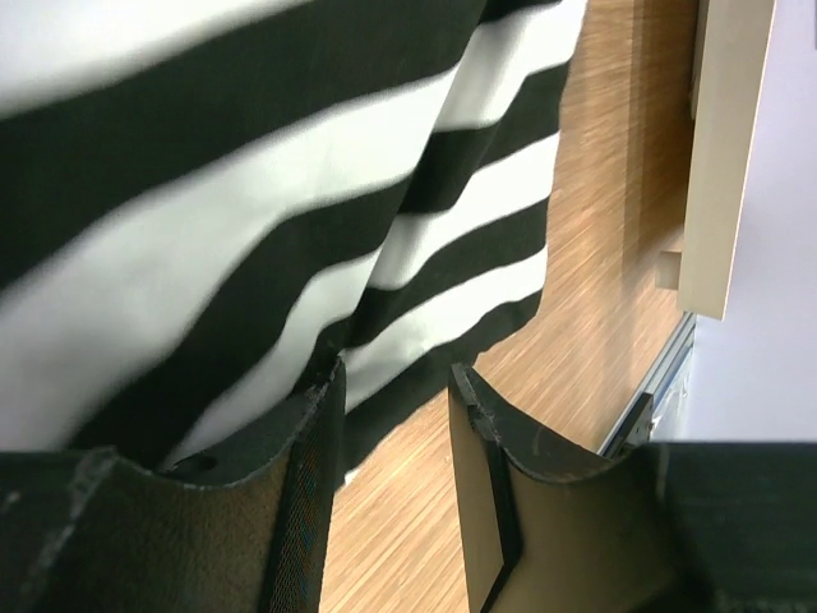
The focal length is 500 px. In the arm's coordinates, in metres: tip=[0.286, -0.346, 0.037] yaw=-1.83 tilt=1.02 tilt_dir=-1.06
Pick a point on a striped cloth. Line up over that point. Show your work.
Striped cloth: at (253, 190)
Where the gripper would land: (369, 361)
Offset right in the image ≈ -0.045 m
Offset up in the image ≈ 0.052 m
Image right, in the arm's axes = (cos(yaw), sin(yaw)) = (cos(-1.83), sin(-1.83)) = (-0.256, -0.967)
Image up, in the arm's axes = (-sin(yaw), cos(yaw)) = (0.967, -0.256)
Move = offset right * image right + offset up * image up = -0.045 * (-0.256, -0.967) + 0.052 * (0.967, -0.256) = (0.062, 0.030) m
New position = tip + move = (0.286, -0.346) + (0.062, 0.030) = (0.348, -0.316) m
Distance to move = sqrt(0.062^2 + 0.030^2) = 0.069 m
Lined up before the move (within 0.02 m)? 0.069 >= 0.02, so no
